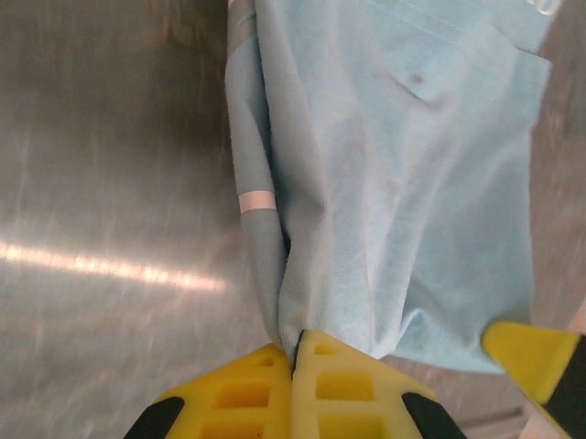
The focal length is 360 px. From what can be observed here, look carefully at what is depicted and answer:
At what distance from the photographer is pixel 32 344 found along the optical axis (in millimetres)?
148

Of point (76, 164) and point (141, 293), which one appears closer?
point (76, 164)

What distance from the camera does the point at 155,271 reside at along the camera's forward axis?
164mm

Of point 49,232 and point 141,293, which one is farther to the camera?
point 141,293

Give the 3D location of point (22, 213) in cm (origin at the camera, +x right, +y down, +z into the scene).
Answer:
(-9.6, -0.2, 12.9)

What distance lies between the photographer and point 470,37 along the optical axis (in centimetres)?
19.6

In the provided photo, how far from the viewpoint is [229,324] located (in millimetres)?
198

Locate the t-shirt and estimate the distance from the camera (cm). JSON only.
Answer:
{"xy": [394, 183], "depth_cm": 19.4}

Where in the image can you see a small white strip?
(256,199)

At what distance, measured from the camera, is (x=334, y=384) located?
0.067m

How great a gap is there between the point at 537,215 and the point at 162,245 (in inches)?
13.77

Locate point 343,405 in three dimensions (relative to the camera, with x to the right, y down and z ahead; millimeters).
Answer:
(9, 30, 58)

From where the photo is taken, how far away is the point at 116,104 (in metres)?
0.132

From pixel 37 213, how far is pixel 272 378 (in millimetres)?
115

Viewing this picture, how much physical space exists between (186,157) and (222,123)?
22 millimetres

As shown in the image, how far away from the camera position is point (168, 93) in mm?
140

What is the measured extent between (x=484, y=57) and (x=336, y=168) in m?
0.123

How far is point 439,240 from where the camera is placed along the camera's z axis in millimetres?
206

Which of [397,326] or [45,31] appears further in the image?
[397,326]
